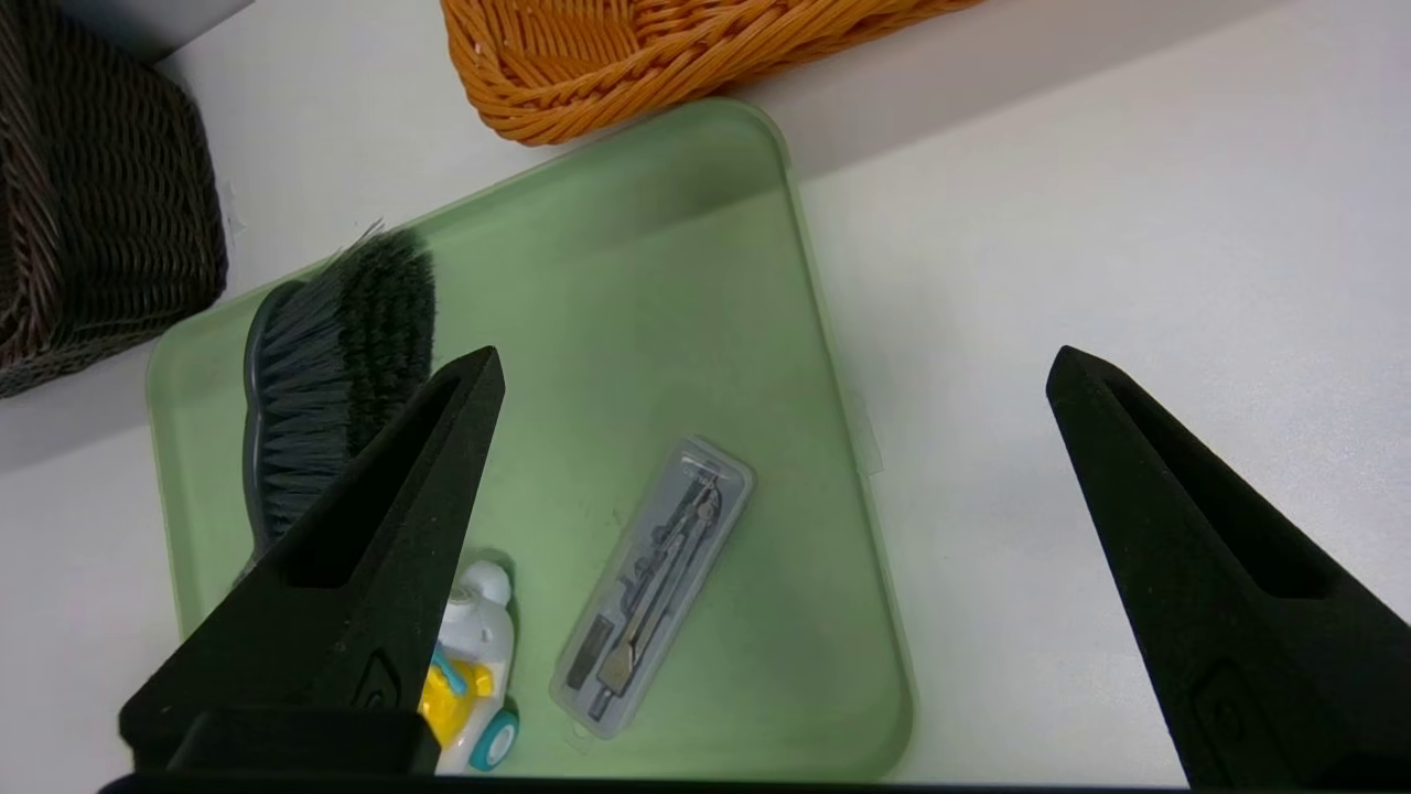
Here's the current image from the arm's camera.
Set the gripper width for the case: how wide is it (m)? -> I'd say 0.039 m.
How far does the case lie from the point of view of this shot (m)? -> About 0.281 m from the camera.
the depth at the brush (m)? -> Its depth is about 0.291 m.
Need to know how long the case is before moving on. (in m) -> Approximately 0.126 m.
